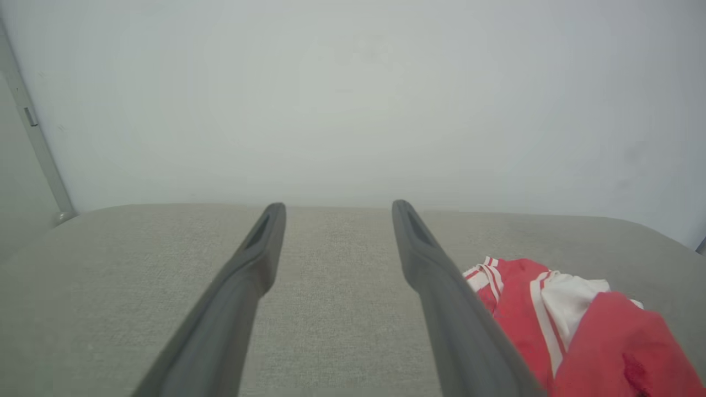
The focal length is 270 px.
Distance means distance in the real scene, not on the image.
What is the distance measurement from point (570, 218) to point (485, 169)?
19.8 cm

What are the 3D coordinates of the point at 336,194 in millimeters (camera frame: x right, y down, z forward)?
(-37, 9, 637)

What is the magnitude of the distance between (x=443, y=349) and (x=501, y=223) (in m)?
0.470

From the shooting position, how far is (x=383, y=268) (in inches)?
12.83

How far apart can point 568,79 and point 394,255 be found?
576mm

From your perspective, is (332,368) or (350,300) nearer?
(332,368)

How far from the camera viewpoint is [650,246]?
1.455 ft

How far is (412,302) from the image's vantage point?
0.933ft

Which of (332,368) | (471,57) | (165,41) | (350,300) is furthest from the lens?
(471,57)

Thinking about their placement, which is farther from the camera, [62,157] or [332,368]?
[62,157]

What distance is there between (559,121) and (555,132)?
0.027 m

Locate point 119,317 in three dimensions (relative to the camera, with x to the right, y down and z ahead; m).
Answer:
(-0.215, 0.118, 0.240)

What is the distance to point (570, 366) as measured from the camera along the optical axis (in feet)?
0.575

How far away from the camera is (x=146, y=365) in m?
0.205

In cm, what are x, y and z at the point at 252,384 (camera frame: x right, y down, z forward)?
(-7.6, 14.8, 20.2)

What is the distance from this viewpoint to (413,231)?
0.088 m

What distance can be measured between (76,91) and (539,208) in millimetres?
1089

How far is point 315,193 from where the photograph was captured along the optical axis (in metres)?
0.631

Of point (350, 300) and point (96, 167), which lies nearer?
point (350, 300)

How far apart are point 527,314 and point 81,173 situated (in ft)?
2.732

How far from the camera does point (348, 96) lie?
545mm

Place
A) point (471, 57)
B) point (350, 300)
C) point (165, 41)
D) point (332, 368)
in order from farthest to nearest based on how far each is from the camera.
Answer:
point (471, 57)
point (165, 41)
point (350, 300)
point (332, 368)

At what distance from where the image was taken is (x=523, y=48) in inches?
21.11
